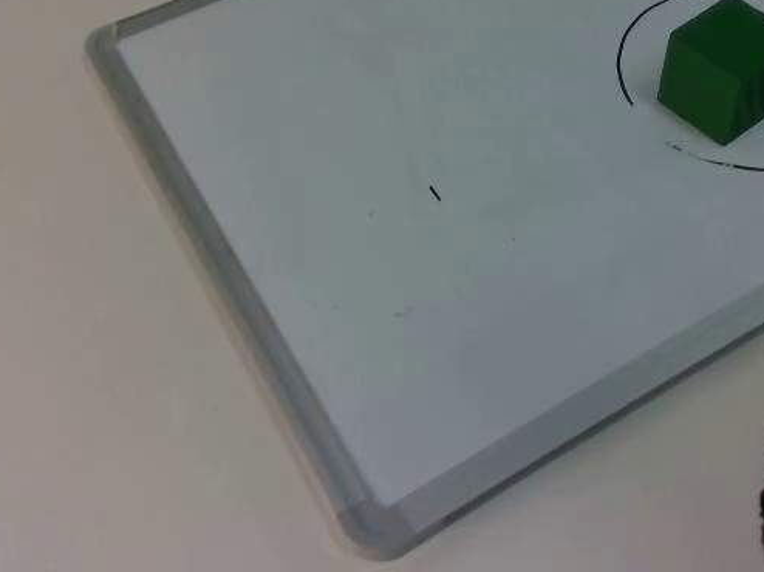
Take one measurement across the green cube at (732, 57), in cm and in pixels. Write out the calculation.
Real size ≈ 6.7 cm
Opposite edges: (692, 125), (760, 12)
Size in the image = sqrt((760 - 692)^2 + (125 - 12)^2) = 132 px
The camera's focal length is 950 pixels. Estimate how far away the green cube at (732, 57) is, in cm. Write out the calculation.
Depth = focal length * real size / size in the image = 950 * 6.7 / 132 = 48.2 cm
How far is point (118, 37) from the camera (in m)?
0.60
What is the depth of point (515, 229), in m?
0.49
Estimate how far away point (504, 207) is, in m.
0.50
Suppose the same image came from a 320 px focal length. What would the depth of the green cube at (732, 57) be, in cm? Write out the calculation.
Depth = focal length * real size / size in the image = 320 * 6.7 / 132 = 16.2 cm
